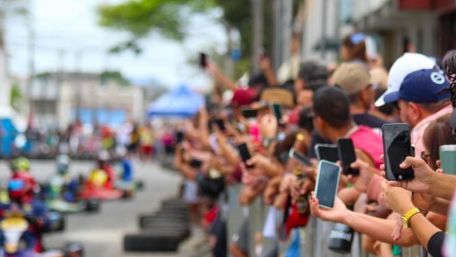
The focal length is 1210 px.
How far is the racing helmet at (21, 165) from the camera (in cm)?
1723.4
